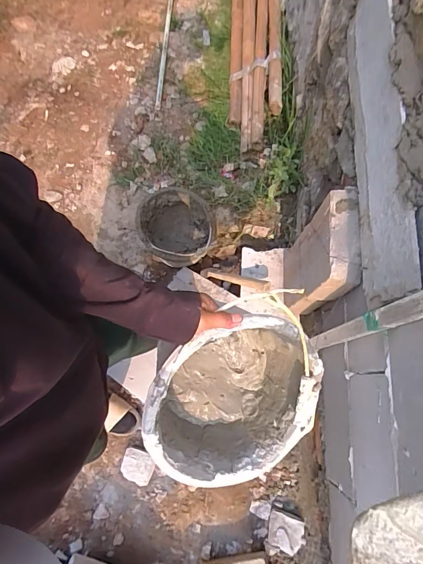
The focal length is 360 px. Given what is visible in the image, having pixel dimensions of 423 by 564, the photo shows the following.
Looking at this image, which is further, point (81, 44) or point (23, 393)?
point (81, 44)

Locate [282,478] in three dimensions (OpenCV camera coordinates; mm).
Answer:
(226, 627, 1157)

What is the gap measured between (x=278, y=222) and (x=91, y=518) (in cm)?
117.8

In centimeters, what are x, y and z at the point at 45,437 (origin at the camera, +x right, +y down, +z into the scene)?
(-17.6, 16.6, 38.7)

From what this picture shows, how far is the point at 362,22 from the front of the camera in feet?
2.534

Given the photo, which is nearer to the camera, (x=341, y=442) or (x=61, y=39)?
(x=341, y=442)

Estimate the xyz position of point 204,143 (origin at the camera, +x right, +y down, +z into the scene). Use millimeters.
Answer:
(-30, -576, 1507)

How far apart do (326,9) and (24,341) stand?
1.148 meters

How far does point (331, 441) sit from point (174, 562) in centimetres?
63.5

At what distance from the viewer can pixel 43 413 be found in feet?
1.339

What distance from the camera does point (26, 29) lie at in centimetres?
198.9

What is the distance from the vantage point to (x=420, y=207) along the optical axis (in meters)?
0.566

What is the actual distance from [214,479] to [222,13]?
2.111 meters

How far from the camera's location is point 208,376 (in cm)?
65.6

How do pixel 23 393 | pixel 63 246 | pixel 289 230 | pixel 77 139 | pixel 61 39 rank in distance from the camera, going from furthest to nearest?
pixel 61 39
pixel 77 139
pixel 289 230
pixel 63 246
pixel 23 393

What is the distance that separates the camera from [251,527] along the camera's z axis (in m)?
1.126

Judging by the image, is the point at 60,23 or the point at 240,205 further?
the point at 60,23

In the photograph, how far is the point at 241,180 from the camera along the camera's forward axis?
1443 millimetres

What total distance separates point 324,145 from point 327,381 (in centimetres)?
65.5

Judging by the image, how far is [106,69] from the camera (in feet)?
5.934

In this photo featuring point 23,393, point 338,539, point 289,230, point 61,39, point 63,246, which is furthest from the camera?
point 61,39

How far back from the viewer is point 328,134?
99.6cm

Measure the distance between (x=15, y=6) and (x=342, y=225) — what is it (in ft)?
7.781
